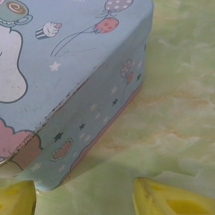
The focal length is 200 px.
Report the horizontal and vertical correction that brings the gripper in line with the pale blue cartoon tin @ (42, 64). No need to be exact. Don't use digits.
left two centimetres, then up five centimetres
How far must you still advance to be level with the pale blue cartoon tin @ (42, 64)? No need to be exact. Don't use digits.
four centimetres
